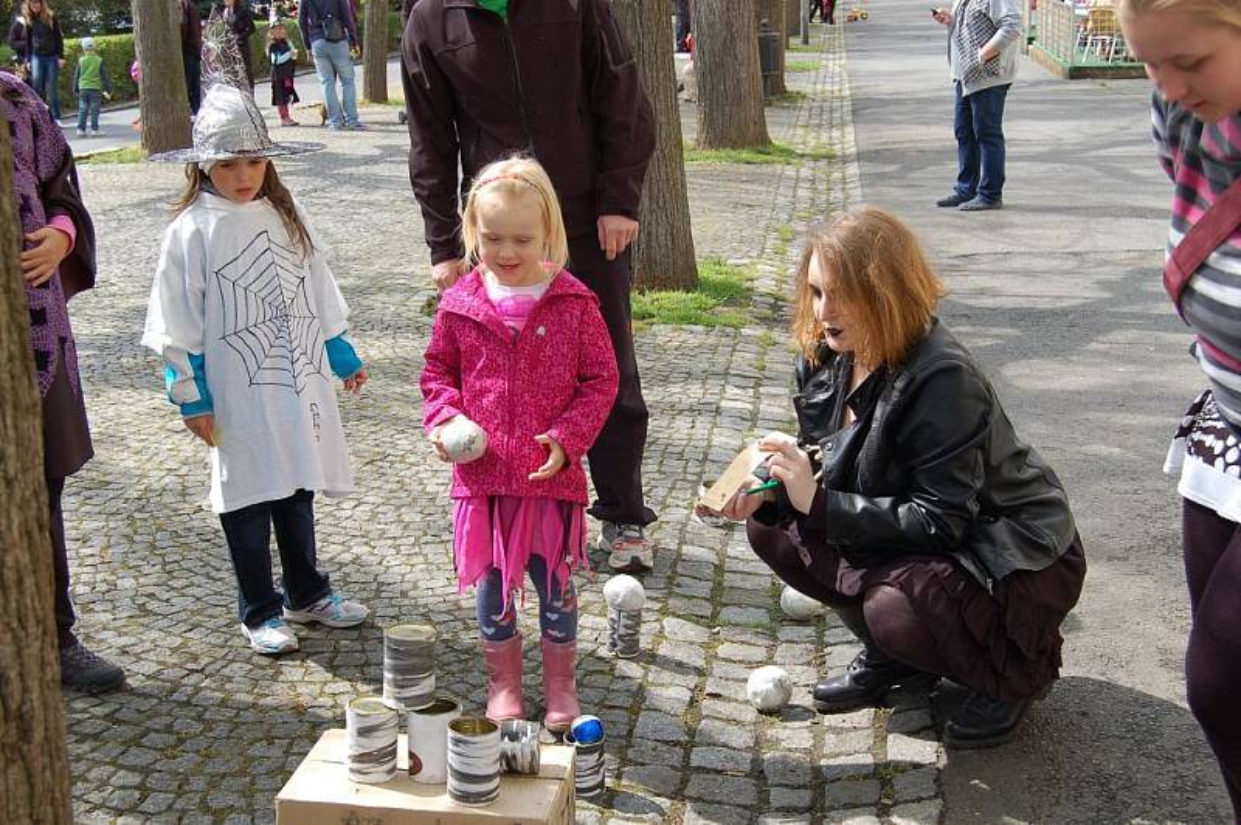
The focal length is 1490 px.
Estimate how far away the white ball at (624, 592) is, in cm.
419.9
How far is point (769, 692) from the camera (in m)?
3.91
